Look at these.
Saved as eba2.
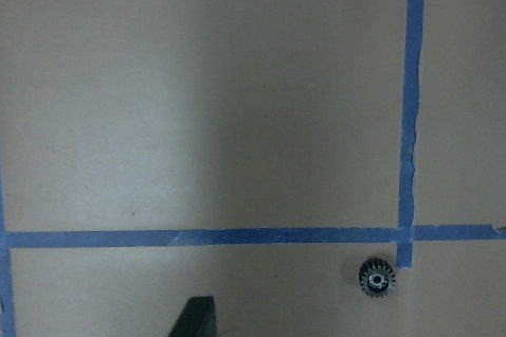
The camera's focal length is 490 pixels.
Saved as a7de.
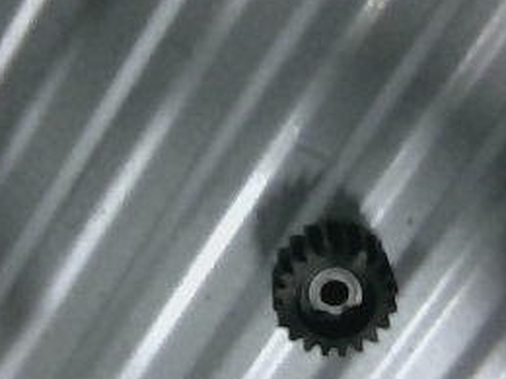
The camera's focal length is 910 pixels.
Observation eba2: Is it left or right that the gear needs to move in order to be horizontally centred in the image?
Left

